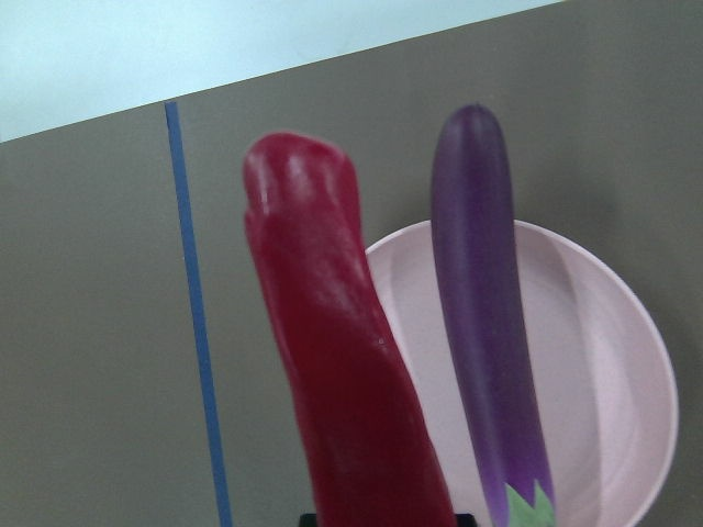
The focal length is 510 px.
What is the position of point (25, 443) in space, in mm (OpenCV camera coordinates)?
(-276, 150, 429)

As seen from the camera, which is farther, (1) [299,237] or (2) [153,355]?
(2) [153,355]

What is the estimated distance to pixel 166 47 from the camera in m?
0.482

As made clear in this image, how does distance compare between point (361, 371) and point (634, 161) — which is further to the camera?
point (634, 161)

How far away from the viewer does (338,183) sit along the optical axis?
0.590 feet

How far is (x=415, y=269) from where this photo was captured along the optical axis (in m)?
0.316

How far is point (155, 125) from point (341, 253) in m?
0.274

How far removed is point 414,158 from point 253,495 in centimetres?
26.4

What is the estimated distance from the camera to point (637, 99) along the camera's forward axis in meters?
0.287

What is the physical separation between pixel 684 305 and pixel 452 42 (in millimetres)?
206

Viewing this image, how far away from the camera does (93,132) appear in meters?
0.393

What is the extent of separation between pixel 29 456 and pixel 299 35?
42.7 cm

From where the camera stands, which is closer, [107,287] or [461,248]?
[461,248]

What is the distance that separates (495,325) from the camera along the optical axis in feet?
0.876

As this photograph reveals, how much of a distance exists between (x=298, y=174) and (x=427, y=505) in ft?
0.362

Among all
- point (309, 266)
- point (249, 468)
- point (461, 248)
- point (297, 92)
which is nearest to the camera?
point (309, 266)

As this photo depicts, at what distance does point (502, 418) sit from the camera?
0.272 metres

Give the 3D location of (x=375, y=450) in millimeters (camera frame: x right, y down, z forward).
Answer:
(6, 48, 132)

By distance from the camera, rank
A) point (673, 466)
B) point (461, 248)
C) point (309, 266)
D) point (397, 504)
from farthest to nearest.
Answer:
point (673, 466)
point (461, 248)
point (309, 266)
point (397, 504)

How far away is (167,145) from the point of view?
375mm

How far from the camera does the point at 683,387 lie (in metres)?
0.286

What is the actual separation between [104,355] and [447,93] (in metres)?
0.321

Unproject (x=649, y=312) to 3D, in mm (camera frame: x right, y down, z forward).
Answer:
(170, 27, 291)
